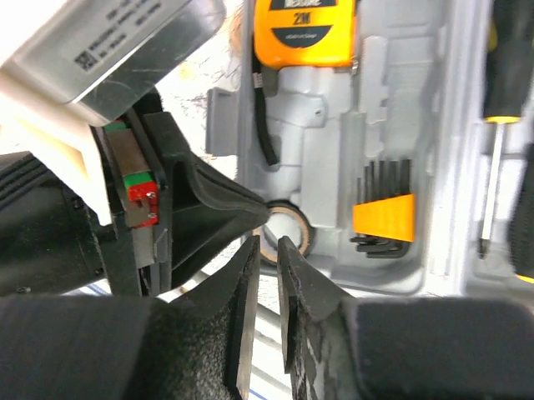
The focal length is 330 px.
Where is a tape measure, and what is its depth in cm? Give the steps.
Location: (297, 32)
Edge pixels: (254, 34), (354, 34)
Size in pixels = 354 - 254 = 100 px
Physical size ≈ 5.9 cm
Distance = focal length * physical size / size in pixels = 330 * 5.9 / 100 = 19.5 cm
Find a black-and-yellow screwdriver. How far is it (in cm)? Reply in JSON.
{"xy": [511, 54], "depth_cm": 15.7}
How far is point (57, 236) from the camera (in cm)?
11.0
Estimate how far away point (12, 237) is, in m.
0.10
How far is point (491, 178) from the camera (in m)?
0.17
